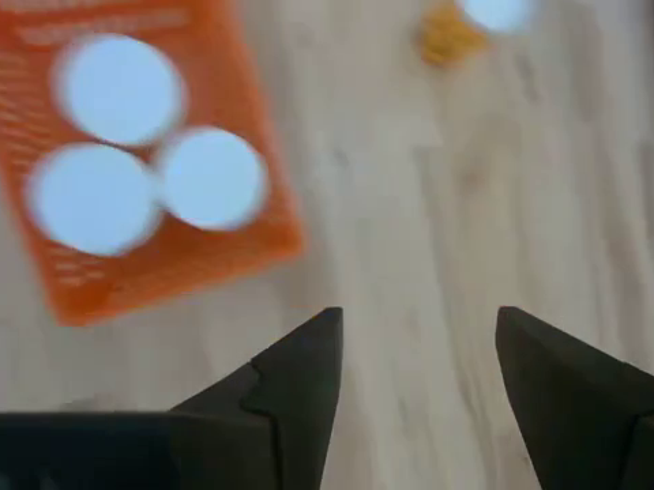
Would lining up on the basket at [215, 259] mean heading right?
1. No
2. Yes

1. No

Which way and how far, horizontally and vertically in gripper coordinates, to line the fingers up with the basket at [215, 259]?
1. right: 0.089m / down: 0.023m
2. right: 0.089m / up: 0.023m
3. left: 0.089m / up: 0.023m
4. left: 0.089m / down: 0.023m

4. left: 0.089m / down: 0.023m

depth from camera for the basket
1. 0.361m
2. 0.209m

2. 0.209m

